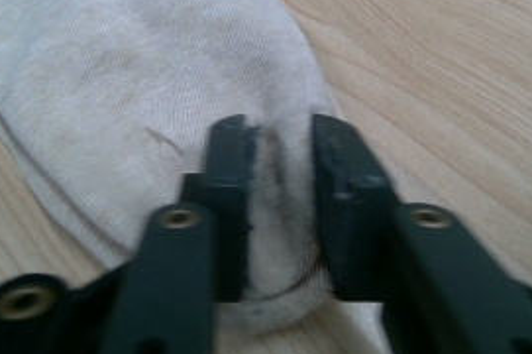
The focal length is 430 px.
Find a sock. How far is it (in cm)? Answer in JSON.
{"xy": [124, 61], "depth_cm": 11.5}
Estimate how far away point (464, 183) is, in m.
0.113
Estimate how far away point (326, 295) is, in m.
0.085
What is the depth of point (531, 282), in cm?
10.0
